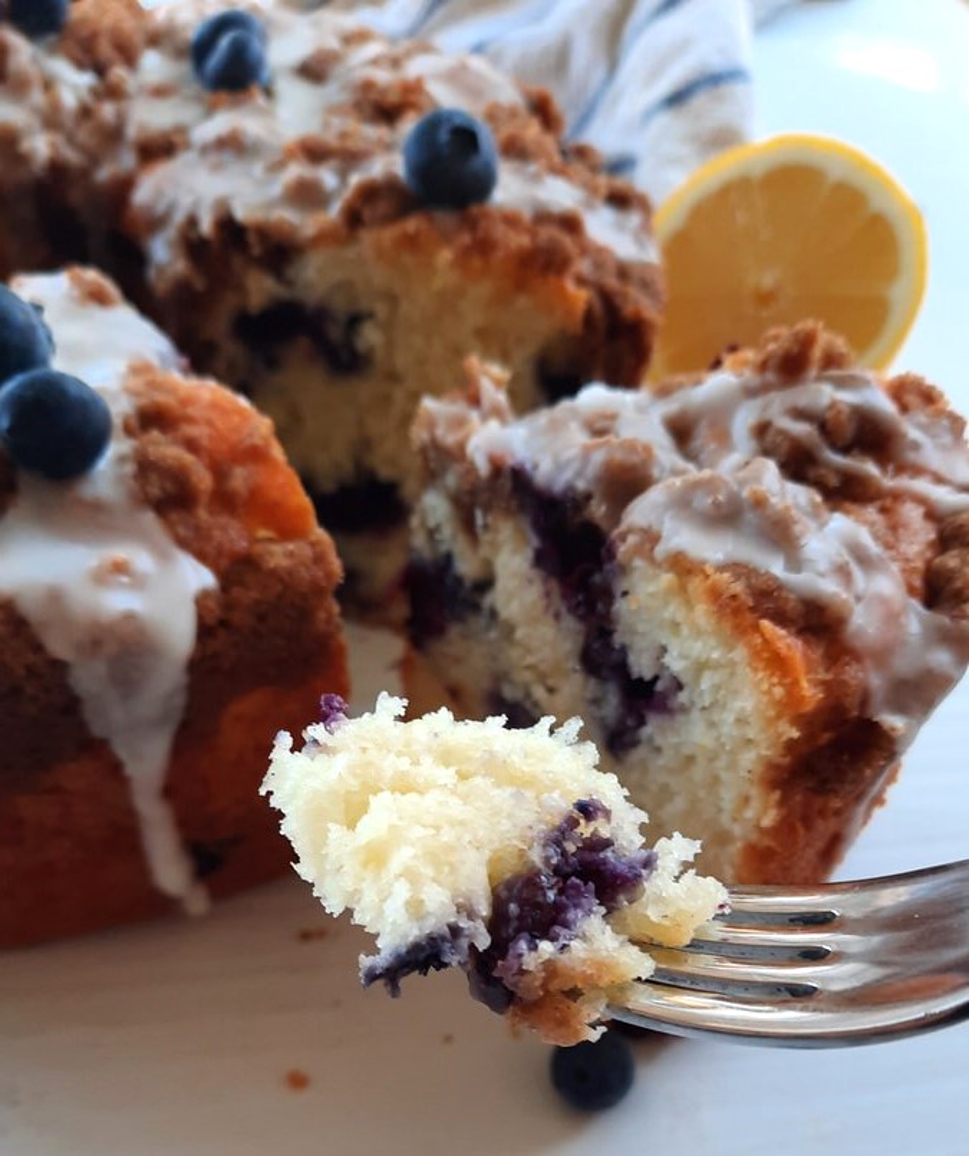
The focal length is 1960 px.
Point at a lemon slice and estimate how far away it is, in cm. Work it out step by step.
Pixel: (790, 252)
Edges: (666, 272), (925, 231)
Size in the image = √((925 - 666)² + (272 - 231)²) = 262 px
True size ≈ 5.0 cm
Depth = focal length · true size / size in the image = 1960 · 5.0 / 262 = 37.4 cm
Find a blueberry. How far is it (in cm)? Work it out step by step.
Pixel: (451, 160)
Edges: (431, 112), (468, 204)
Size in the image = √((468 - 431)² + (204 - 112)²) = 99 px
True size ≈ 1.7 cm
Depth = focal length · true size / size in the image = 1960 · 1.7 / 99 = 33.7 cm
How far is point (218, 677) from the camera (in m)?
0.282
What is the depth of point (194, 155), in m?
0.348
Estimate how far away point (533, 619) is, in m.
0.298
